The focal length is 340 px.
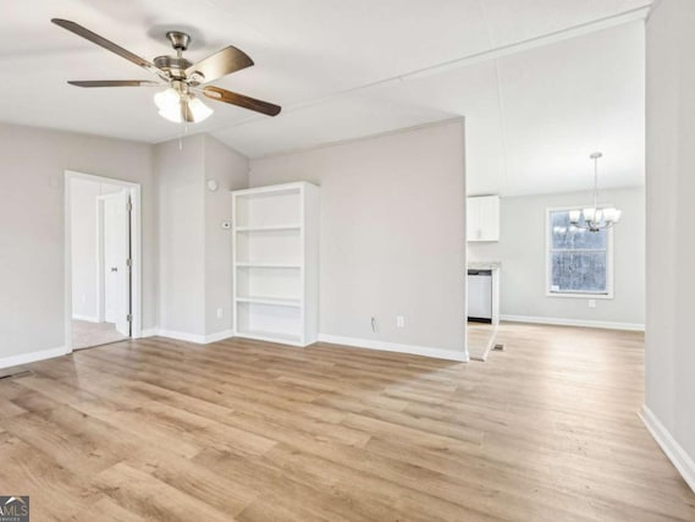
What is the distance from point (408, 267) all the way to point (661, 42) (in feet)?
8.60

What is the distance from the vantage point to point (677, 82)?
1871mm

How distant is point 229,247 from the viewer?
15.6 feet

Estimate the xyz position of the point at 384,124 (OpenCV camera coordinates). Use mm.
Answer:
(418, -1561, 3867)

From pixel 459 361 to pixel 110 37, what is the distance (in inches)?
161

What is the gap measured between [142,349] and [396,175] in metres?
3.73

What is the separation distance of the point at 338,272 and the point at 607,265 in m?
4.58

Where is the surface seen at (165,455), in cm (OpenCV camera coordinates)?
(-105, 112, 193)

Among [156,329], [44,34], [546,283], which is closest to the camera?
[44,34]

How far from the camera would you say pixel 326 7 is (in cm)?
209

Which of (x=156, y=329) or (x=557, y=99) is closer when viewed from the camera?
(x=557, y=99)

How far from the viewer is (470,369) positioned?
134 inches

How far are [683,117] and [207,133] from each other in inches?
178

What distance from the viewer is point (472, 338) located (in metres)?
4.72

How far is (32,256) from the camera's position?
359 centimetres

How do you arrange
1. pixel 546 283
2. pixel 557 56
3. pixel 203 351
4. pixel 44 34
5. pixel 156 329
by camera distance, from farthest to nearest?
1. pixel 546 283
2. pixel 156 329
3. pixel 203 351
4. pixel 557 56
5. pixel 44 34

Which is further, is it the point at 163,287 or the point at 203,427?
the point at 163,287

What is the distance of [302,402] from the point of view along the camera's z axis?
8.68 feet

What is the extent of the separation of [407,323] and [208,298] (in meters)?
2.58

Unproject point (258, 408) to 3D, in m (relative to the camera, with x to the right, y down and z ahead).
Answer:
(-0.67, 1.11, 2.53)

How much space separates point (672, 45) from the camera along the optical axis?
192cm

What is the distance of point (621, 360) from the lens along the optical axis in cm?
380

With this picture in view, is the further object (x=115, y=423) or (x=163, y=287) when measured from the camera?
(x=163, y=287)
